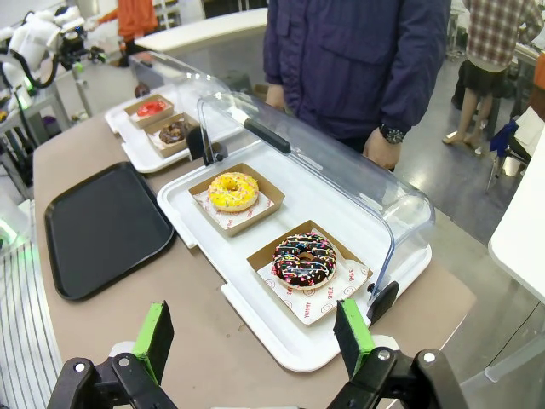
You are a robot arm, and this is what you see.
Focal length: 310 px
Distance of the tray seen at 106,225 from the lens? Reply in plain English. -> Depth: 568 mm.
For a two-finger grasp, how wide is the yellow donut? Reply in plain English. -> Roughly 91 mm.
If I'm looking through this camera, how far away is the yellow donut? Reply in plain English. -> That's 579 mm.
